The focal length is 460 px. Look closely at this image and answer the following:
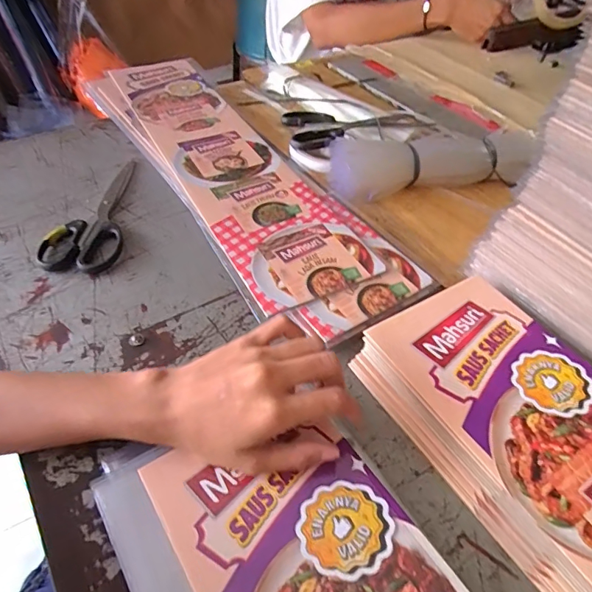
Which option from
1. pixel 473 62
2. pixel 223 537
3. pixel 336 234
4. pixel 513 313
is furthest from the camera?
pixel 473 62

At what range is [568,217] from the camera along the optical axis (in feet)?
1.10

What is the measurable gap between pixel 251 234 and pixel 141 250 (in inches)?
4.31

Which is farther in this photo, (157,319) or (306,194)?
(306,194)

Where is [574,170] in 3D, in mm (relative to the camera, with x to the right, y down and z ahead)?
(194, -87, 316)

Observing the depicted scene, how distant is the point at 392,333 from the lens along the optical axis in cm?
35.2

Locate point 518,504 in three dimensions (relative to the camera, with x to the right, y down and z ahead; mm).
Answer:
(132, 123, 269)

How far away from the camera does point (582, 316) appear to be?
348 millimetres

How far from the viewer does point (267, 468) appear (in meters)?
0.28

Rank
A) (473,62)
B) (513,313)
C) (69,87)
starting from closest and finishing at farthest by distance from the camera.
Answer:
1. (513,313)
2. (473,62)
3. (69,87)

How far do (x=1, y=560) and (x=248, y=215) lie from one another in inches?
41.41

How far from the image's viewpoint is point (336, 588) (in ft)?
0.82

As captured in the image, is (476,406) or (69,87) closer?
(476,406)

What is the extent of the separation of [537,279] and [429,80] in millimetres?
506

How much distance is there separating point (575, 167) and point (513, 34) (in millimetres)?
457

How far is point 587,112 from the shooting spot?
288mm

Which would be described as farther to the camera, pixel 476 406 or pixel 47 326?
pixel 47 326

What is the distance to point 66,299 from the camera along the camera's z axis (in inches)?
15.82

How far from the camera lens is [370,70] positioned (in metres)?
0.75

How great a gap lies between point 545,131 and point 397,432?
0.24 meters

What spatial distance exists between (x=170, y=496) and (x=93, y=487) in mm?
50

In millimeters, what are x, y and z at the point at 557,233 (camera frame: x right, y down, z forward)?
(199, -47, 347)

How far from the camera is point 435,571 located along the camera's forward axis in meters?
0.26
